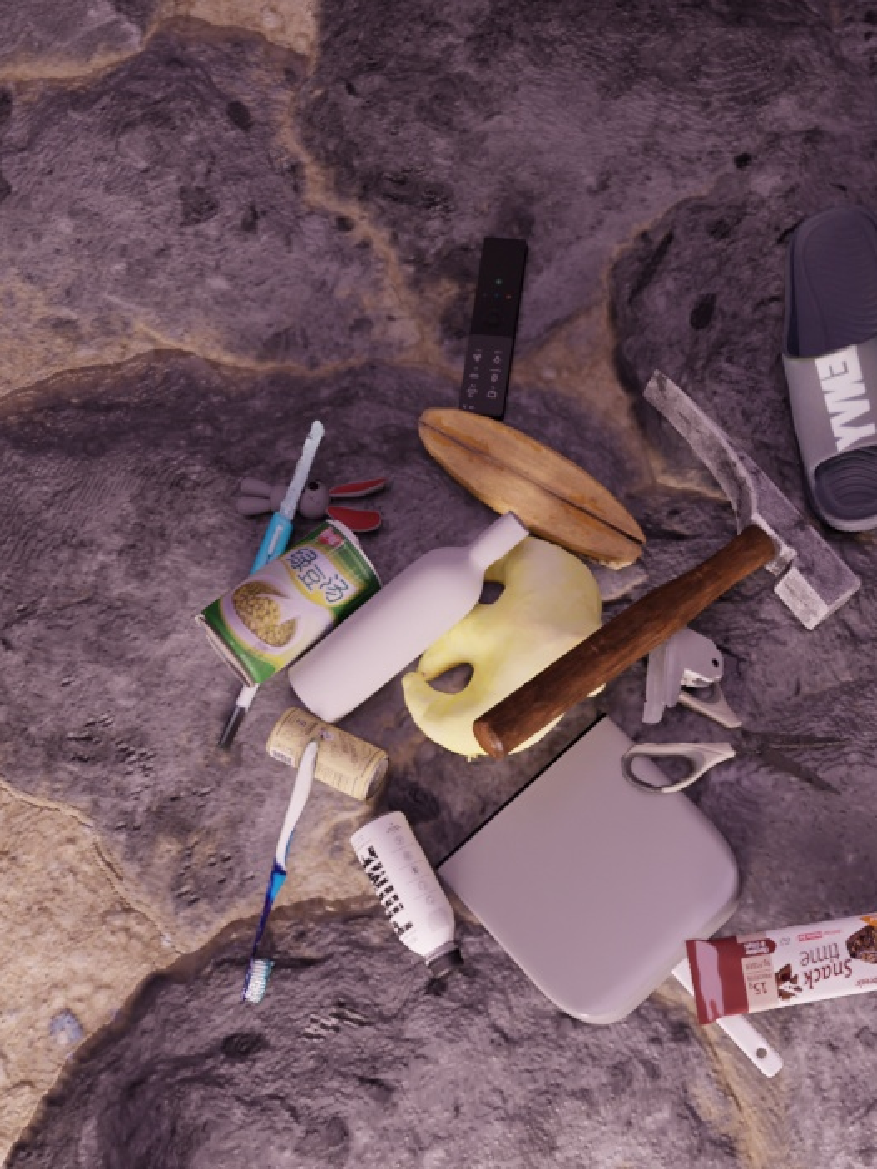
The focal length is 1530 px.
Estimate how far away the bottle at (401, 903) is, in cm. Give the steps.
Endpoints: (373, 819), (450, 971)
True size ~ 11.8 cm
Apparent size = sqrt((450 - 373)**2 + (971 - 819)**2) = 170 px
Depth = focal length * true size / apparent size = 1530 * 11.8 / 170 = 106.2 cm
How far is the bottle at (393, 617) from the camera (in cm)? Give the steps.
Endpoints: (302, 705), (518, 517)
True size ~ 20.1 cm
Apparent size = sqrt((518 - 302)**2 + (705 - 517)**2) = 286 px
Depth = focal length * true size / apparent size = 1530 * 20.1 / 286 = 107.5 cm
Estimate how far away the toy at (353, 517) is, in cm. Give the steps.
Endpoints: (237, 489), (387, 489)
True size ~ 11.3 cm
Apparent size = 387 - 237 = 150 px
Depth = focal length * true size / apparent size = 1530 * 11.3 / 150 = 115.3 cm
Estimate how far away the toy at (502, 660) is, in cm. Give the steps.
Endpoints: (578, 559), (423, 734)
True size ~ 16.6 cm
Apparent size = sqrt((578 - 423)**2 + (734 - 559)**2) = 234 px
Depth = focal length * true size / apparent size = 1530 * 16.6 / 234 = 108.5 cm
